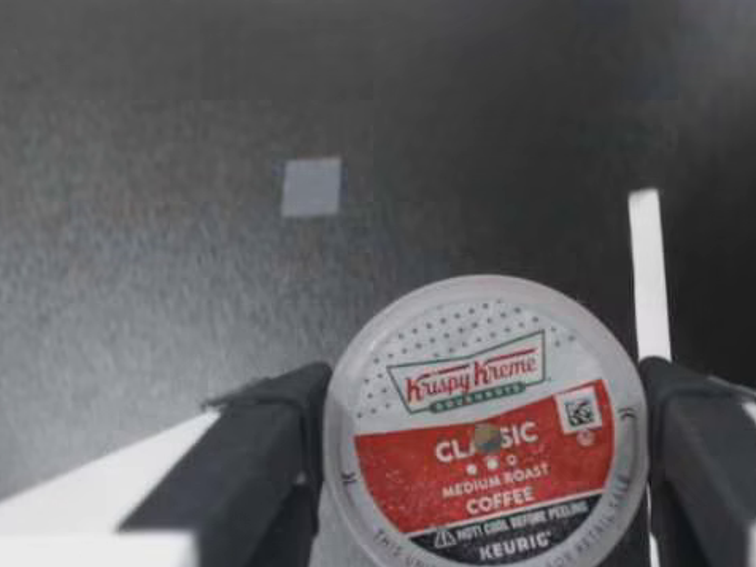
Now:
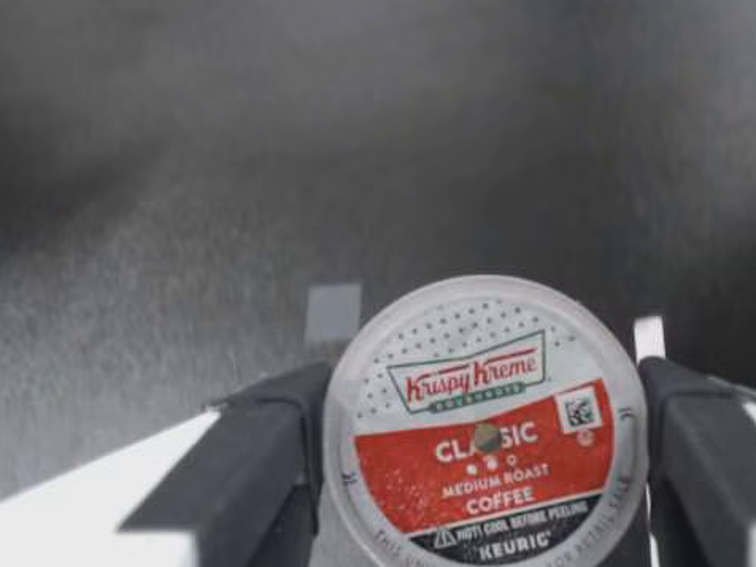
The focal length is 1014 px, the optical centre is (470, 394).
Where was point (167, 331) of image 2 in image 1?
[136, 208]
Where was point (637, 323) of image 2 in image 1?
[631, 195]
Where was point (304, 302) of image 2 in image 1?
[280, 177]
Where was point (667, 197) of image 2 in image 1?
[664, 63]
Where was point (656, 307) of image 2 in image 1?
[651, 182]
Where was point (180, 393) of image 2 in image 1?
[151, 272]
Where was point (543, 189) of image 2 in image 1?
[533, 56]
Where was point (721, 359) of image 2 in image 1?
[719, 232]
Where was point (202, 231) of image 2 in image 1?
[171, 103]
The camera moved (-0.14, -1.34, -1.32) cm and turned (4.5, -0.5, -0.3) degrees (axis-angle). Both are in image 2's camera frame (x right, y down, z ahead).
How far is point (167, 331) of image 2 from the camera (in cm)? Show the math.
Match in image 1: (136, 208)
Lens distortion: small
Corrected for the turn = (136, 208) rotated by (-4.5, 0.5, 0.3) degrees = (150, 288)
Parallax in y = 288 − 331 = -43 px
Pixels from centre = 288 − 394 = -106 px
Depth = (focal length × move down − pixels from centre × move ahead) / parallax = (1014 × (-1.34) − (-106) × (-1.32)) / (-43) = (-1358.76 − 139.92) / (-43) = -1498.68 / (-43) = 34.9 cm
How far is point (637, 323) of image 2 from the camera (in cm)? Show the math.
Match in image 1: (631, 195)
Lens distortion: small
Corrected for the turn = (631, 195) rotated by (-4.5, 0.5, 0.3) degrees = (639, 277)
Parallax in y = 277 − 323 = -46 px
Pixels from centre = 277 − 394 = -117 px
Depth = (focal length × move down − pixels from centre × move ahead) / parallax = (1014 × (-1.34) − (-117) × (-1.32)) / (-46) = (-1358.76 − 154.44) / (-46) = -1513.2 / (-46) = 32.9 cm
